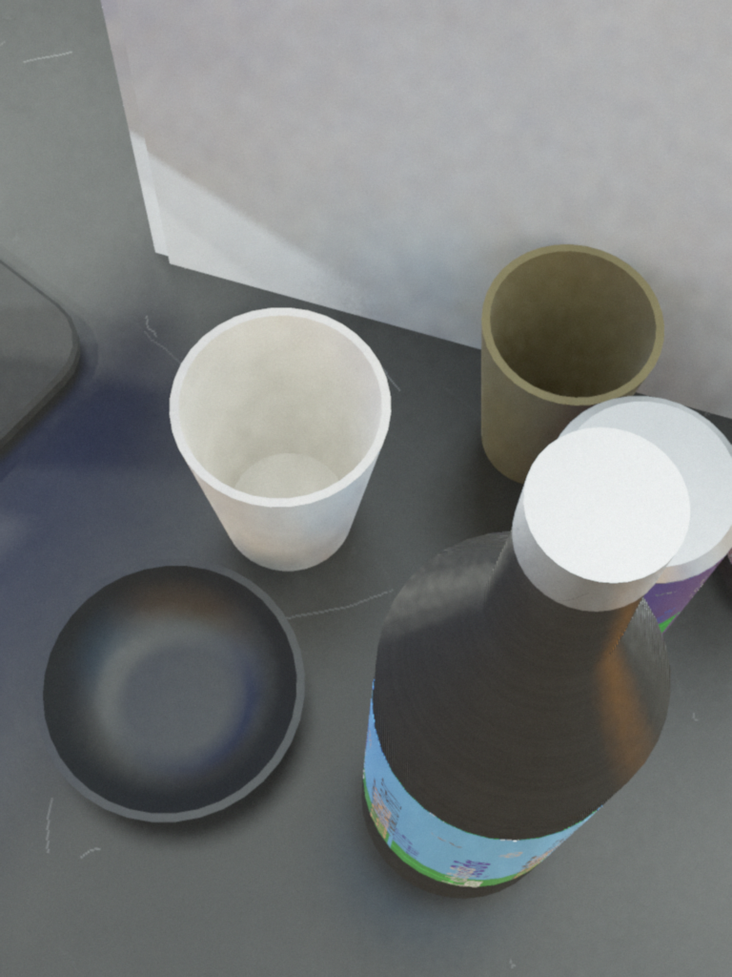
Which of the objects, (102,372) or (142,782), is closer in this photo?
(142,782)

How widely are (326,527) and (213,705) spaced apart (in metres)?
0.087

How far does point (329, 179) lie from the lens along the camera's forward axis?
51.6cm

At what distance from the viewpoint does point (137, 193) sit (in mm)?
625

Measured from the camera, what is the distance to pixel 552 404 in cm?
48.3

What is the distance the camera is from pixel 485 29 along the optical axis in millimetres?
420

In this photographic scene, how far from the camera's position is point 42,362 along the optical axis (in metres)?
0.580

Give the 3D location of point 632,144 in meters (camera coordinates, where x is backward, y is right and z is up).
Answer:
(-0.448, 0.087, 0.112)

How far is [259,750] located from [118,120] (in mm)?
307

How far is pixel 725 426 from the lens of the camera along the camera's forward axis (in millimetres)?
587

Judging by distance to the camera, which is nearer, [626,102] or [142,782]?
[626,102]

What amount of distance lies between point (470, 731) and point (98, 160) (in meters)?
0.401

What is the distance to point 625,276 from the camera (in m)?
0.503

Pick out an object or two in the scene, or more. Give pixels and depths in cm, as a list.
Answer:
- bowl (170, 690): 53.3 cm
- bottle (524, 671): 29.9 cm

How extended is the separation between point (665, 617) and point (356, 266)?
195 mm

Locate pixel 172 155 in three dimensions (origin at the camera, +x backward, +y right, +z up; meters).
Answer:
(-0.533, -0.075, 0.129)

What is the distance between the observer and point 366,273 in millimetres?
569

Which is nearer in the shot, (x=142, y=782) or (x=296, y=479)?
(x=142, y=782)
